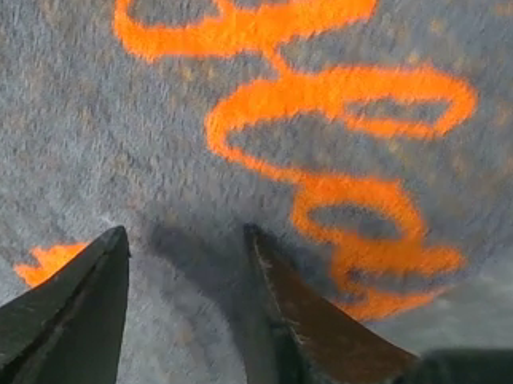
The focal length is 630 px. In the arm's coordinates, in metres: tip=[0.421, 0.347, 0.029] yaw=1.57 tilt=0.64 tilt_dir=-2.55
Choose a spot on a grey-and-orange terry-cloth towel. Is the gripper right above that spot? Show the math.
Grey-and-orange terry-cloth towel: at (316, 13)
Going straight down, the gripper lands at: (197, 227)
Offset right in the image ≈ 0.027 m
Offset up in the image ≈ 0.054 m
Image right, in the arm's axes = (cos(yaw), sin(yaw)) = (cos(1.57), sin(1.57)) = (0.001, 1.000)
Image up, in the arm's axes = (-sin(yaw), cos(yaw)) = (-1.000, 0.001)
Move = offset right × image right + offset up × image up = 0.027 × (0.001, 1.000) + 0.054 × (-1.000, 0.001) = (-0.054, 0.027) m
New position = tip + move = (0.421, 0.347) + (-0.054, 0.027) = (0.367, 0.374) m
Distance to move = √((-0.054)² + 0.027²) = 0.060 m
Lined up (within 0.02 m)? 0.060 ≥ 0.02, so no
